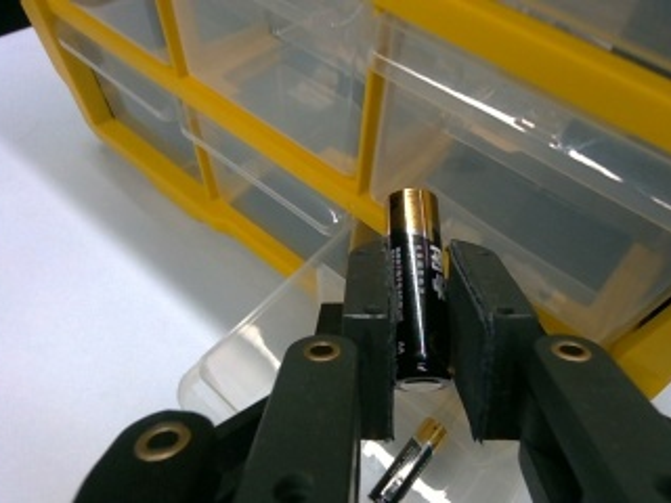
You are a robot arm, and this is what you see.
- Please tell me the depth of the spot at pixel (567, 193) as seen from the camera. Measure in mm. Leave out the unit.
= 133
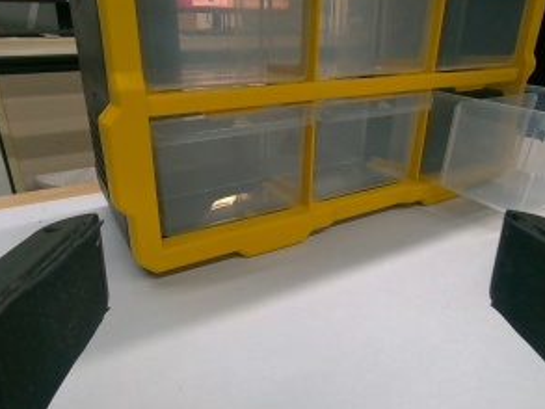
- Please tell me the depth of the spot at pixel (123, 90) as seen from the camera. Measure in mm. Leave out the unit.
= 211
